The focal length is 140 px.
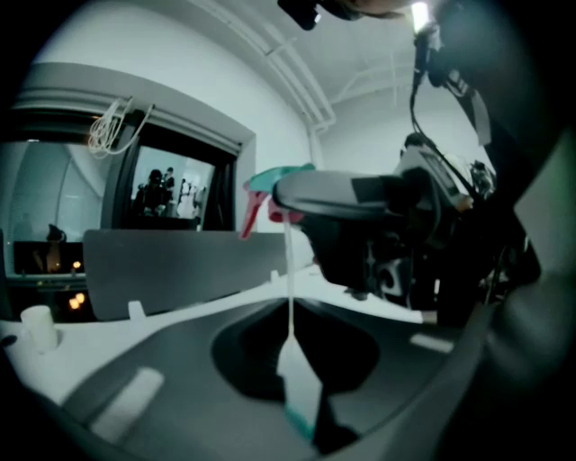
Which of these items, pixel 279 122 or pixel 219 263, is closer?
pixel 219 263

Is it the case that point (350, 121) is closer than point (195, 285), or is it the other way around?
point (195, 285)

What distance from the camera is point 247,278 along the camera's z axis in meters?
0.521

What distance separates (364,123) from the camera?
1.481 meters

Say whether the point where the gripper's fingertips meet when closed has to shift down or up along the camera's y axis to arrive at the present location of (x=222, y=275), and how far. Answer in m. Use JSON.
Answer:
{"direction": "down", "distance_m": 0.109}

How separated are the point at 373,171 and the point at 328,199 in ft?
6.113

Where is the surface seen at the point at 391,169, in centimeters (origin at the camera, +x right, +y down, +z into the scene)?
(122.8, -73.2, 131.4)

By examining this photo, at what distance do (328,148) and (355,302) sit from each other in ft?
6.973

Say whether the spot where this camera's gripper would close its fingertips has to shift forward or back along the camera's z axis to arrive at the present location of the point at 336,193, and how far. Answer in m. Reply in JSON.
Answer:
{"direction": "back", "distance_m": 0.028}

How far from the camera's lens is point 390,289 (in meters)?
0.096

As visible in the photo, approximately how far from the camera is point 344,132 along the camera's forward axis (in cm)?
167.7

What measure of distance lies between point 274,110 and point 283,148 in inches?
18.56

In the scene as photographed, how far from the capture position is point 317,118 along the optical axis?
167.5 centimetres

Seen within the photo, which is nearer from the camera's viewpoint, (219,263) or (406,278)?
(406,278)

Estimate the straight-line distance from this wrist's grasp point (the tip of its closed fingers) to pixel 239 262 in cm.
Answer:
44.3

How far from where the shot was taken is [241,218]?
0.906m

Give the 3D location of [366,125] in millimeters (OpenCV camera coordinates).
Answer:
(1087, -1483, 1467)

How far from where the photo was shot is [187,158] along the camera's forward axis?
0.855 m

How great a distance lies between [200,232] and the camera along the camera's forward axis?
390 mm

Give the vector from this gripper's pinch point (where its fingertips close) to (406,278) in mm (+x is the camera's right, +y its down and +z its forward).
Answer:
(82, -16, -28)

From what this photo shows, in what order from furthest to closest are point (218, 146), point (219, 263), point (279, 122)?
1. point (279, 122)
2. point (218, 146)
3. point (219, 263)

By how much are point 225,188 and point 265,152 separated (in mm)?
417

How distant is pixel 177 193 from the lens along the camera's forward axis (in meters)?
0.811

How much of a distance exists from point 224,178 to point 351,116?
6.802 feet

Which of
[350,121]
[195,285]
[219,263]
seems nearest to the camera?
[195,285]

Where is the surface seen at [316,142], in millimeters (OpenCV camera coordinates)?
(401, -1325, 1805)

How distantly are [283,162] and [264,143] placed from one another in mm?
250
